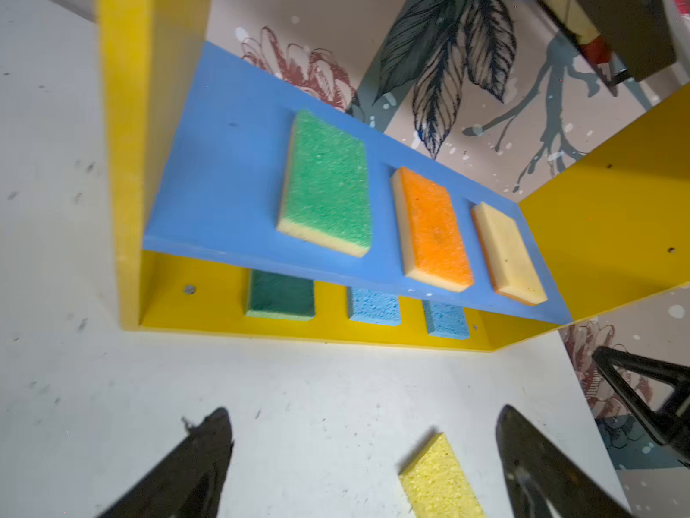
Gripper fingertips — closer to the yellow sponge at pixel (434, 482) or the orange sponge at pixel (434, 257)? Use a full sentence. Of the yellow sponge at pixel (434, 482) and the orange sponge at pixel (434, 257), the manipulator's fingertips sit nearer to the orange sponge.
Could you estimate how far the light blue sponge at pixel (371, 306) is from the camera, in centimetres? Use a full sentence. The light blue sponge at pixel (371, 306) has a depth from the camera of 37.4 centimetres.
What about the dark green sponge at pixel (282, 295), within 10 centimetres of the jaw tips? no
Left or right: where is the light blue sponge at pixel (371, 306) relative to the jaws? Use a full sentence. The light blue sponge at pixel (371, 306) lies to the gripper's right.
